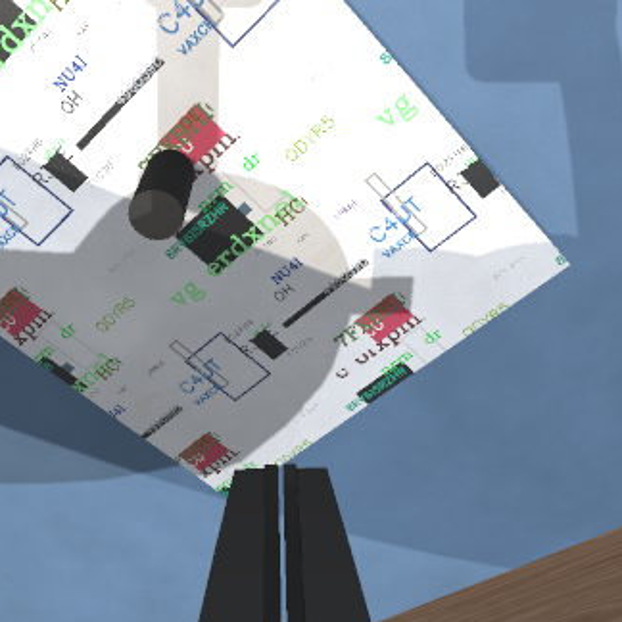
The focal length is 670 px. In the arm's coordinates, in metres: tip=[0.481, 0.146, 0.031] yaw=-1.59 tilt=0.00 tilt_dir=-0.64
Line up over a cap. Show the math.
Cap: at (162, 194)
Where the gripper would land: (273, 195)
Error right in the picture ≈ -0.030 m
Error up in the picture ≈ 0.015 m
Picture right, in the arm's axes = (cos(yaw), sin(yaw)) = (cos(-1.59), sin(-1.59)) = (-0.019, -1.000)
Picture up, in the arm's axes = (-sin(yaw), cos(yaw)) = (1.000, -0.019)
Move = error right * picture right + error up * picture up = -0.030 * (-0.019, -1.000) + 0.015 * (1.000, -0.019) = (0.016, 0.030) m
New position = tip + move = (0.481, 0.146) + (0.016, 0.030) = (0.497, 0.176) m
Length of the move = sqrt(0.016^2 + 0.030^2) = 0.034 m
Lined up already (within 0.02 m)? 0.034 >= 0.02, so no
